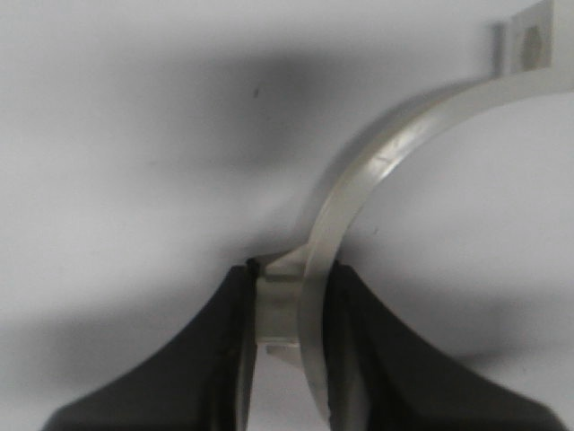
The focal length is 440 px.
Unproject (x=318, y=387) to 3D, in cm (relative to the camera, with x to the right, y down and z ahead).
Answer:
(0.8, 5.2, 12.0)

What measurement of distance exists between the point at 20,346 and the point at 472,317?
0.132 meters

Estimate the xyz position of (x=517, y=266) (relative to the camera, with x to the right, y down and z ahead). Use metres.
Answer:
(0.071, 0.022, 0.138)

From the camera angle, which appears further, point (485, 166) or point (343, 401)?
point (485, 166)

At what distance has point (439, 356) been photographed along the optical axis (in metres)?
0.077

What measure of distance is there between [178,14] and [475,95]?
0.257 feet

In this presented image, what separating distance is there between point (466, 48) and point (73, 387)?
0.147 m

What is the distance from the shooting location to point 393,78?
0.407 ft

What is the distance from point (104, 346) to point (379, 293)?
81 millimetres

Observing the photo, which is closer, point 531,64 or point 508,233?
point 531,64

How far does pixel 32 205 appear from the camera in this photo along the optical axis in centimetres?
11.7

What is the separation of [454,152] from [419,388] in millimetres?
82

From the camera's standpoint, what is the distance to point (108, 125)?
117mm

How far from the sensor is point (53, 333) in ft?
0.403

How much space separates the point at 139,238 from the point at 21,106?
0.147ft

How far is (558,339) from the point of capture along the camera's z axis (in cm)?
14.3

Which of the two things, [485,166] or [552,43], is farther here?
[485,166]

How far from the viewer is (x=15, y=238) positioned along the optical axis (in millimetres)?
118

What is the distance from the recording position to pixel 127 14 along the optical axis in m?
0.114

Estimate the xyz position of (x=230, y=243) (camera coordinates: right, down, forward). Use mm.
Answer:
(-16, 14, 126)

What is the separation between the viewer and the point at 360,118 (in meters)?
0.125
